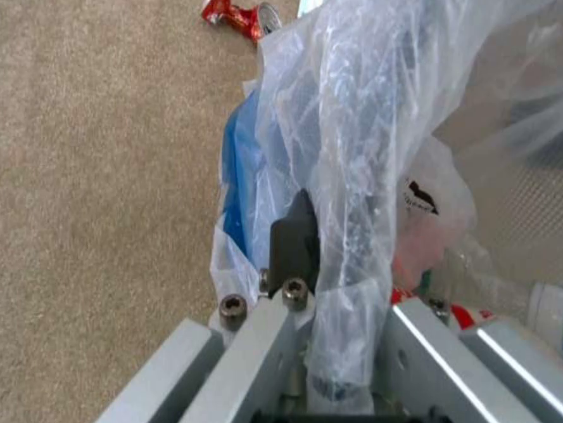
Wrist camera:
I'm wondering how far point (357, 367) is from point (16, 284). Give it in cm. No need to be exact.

36 cm.

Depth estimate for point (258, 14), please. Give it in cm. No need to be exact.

45 cm.

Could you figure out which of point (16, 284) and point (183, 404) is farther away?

Point (16, 284).

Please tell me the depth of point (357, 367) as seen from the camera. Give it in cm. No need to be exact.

9 cm.

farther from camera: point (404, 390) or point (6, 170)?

Point (6, 170).

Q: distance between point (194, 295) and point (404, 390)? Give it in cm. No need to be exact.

29 cm.

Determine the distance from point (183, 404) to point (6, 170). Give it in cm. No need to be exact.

39 cm.

